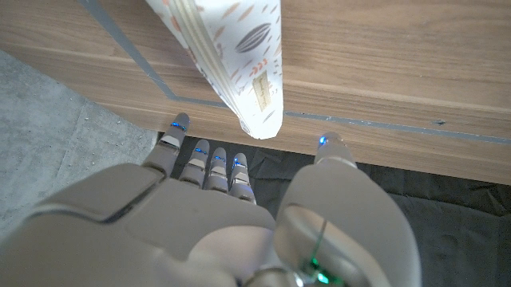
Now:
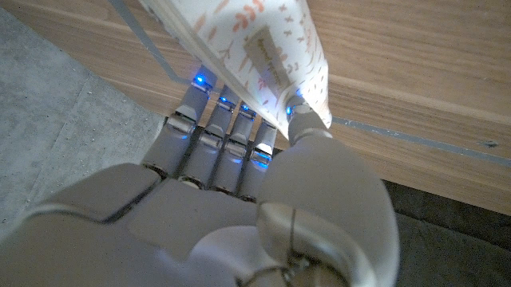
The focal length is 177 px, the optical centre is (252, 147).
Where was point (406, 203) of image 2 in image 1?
[390, 183]
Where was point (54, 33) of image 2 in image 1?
[55, 68]
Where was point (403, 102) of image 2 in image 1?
[368, 97]
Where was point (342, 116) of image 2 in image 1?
[322, 114]
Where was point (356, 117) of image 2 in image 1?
[334, 113]
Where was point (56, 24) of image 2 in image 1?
[59, 61]
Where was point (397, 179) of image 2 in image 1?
[375, 161]
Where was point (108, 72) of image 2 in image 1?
[105, 98]
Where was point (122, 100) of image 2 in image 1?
[117, 122]
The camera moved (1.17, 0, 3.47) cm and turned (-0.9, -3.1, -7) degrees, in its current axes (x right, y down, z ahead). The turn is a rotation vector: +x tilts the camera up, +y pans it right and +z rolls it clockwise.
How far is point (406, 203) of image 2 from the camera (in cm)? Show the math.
Same point in image 1: (390, 183)
Lens distortion: small
With the camera's turn undone = (390, 183) rotated by (0.9, 3.1, 7) degrees = (400, 199)
Disparity in x = 400 - 406 = -6 px, too small to triangulate
Depth by eye ≈ 54.1 cm
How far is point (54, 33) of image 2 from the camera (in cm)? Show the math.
Same point in image 1: (55, 68)
Lens distortion: small, but non-square pixels can throw off triangulation
Depth by eye ≈ 26.7 cm
